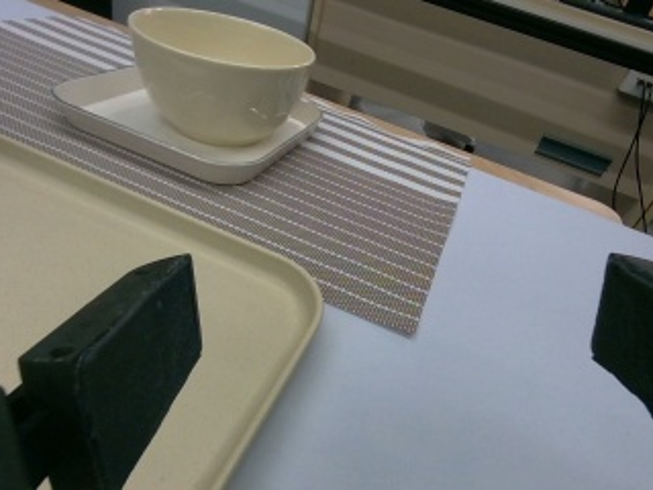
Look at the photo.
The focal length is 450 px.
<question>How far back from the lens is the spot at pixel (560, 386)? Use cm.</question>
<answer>approx. 20.1 cm</answer>
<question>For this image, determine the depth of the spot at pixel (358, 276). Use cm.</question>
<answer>approx. 23.7 cm</answer>
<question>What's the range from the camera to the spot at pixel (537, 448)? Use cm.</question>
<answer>approx. 17.3 cm</answer>
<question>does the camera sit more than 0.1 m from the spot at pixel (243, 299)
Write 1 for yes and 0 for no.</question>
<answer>1</answer>
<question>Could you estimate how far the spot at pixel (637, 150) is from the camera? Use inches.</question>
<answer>approx. 46.9 in</answer>
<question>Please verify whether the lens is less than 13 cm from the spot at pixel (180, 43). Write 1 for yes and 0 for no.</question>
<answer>0</answer>
